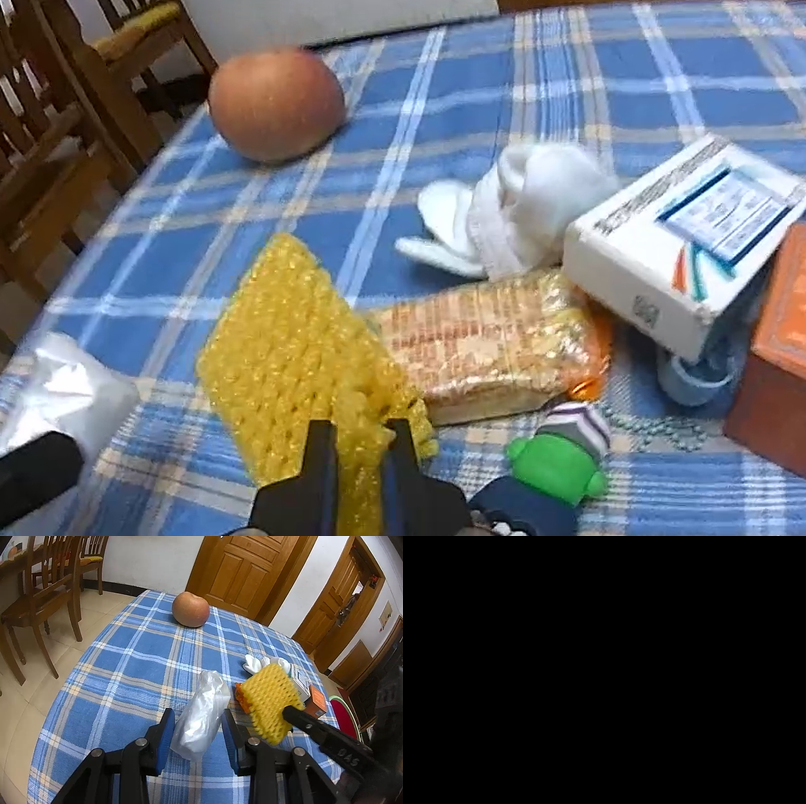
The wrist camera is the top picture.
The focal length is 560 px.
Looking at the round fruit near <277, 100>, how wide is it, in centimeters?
About 7.7 cm
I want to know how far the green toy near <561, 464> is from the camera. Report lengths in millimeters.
About 128 mm
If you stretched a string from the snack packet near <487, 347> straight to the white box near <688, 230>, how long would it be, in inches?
About 2.7 in
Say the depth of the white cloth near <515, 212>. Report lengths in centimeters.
About 16.8 cm
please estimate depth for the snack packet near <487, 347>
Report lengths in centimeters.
About 16.1 cm
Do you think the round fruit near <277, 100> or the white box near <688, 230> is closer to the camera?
The white box
